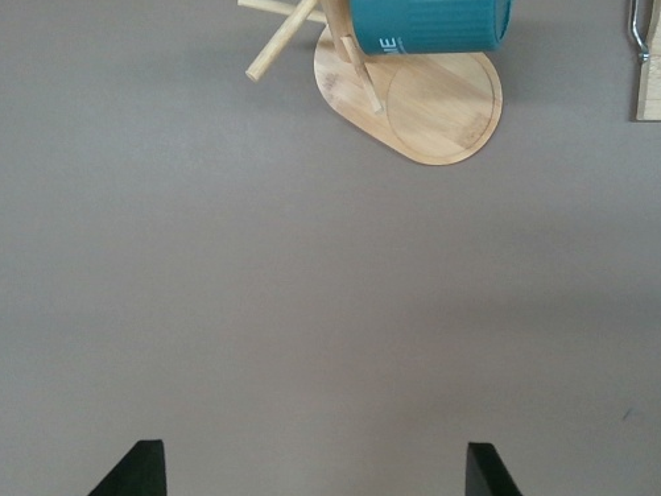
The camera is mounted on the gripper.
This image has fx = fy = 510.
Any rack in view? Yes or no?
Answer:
yes
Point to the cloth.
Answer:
This photo doesn't show any cloth.
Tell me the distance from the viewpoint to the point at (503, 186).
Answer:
roughly 59.3 centimeters
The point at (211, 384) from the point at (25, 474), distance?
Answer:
roughly 30.1 centimeters
